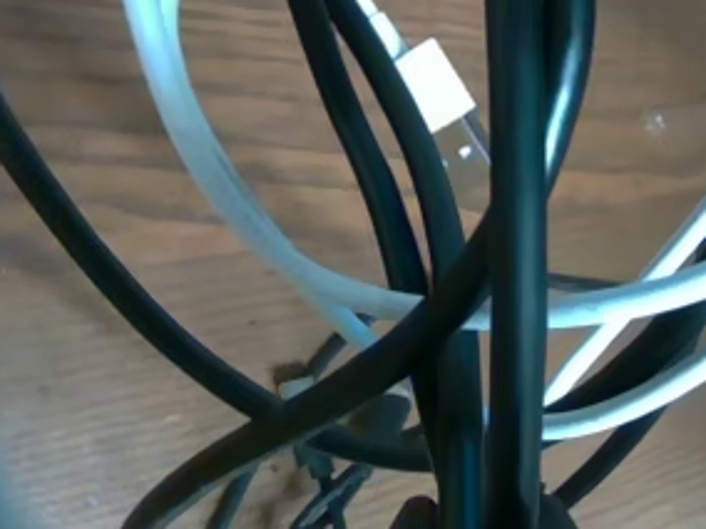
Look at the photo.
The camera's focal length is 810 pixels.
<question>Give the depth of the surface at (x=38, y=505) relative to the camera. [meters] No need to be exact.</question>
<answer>0.26</answer>
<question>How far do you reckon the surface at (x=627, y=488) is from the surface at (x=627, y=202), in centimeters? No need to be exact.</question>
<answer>14</answer>
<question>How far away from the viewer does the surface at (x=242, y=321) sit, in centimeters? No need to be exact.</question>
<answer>29</answer>
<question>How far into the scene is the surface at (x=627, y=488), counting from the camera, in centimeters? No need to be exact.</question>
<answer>37</answer>
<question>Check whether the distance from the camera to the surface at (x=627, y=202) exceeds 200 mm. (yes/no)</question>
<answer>Yes</answer>
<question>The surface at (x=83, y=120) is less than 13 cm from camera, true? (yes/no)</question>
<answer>No</answer>
